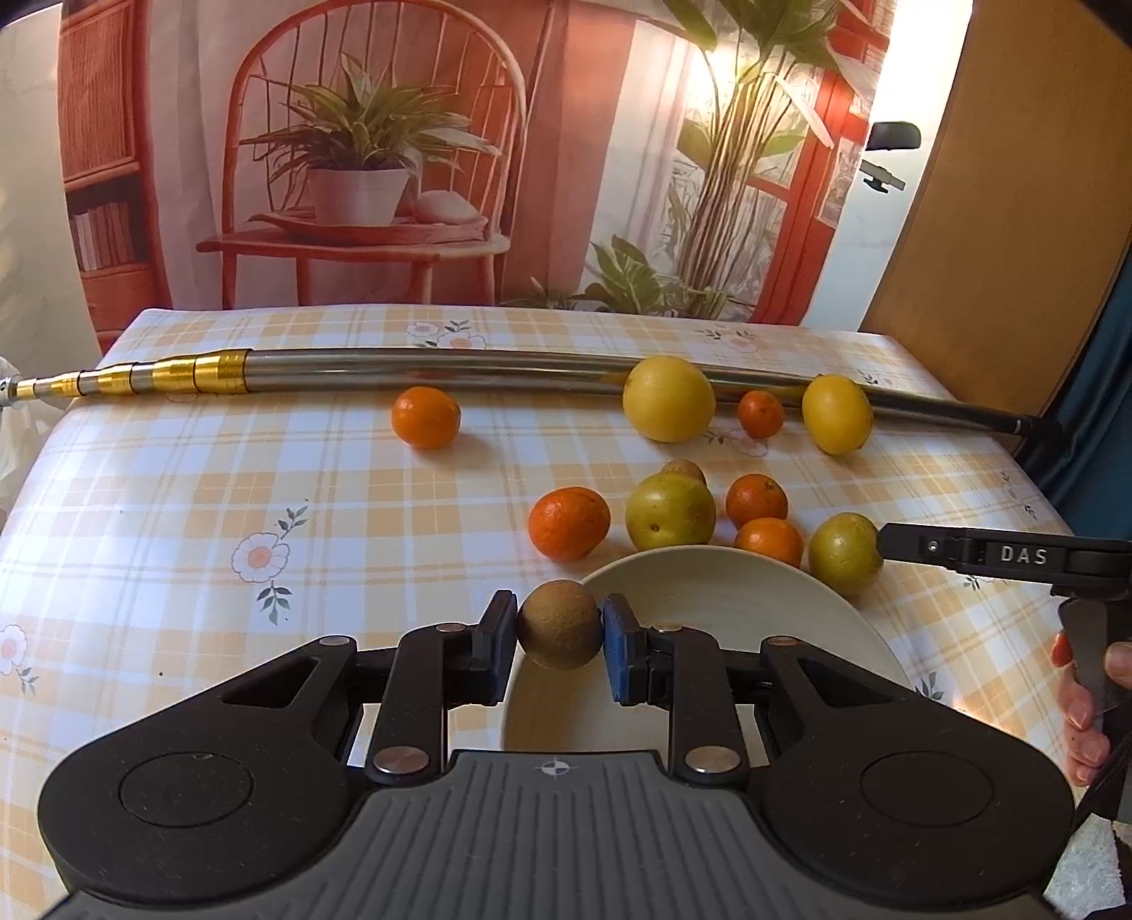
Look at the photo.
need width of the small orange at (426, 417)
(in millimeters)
40 millimeters
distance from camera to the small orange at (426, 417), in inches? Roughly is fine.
11 inches
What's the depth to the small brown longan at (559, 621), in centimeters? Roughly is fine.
14 centimeters
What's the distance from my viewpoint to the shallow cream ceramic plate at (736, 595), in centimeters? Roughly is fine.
25 centimeters
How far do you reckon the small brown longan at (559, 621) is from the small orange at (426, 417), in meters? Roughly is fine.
0.19 meters
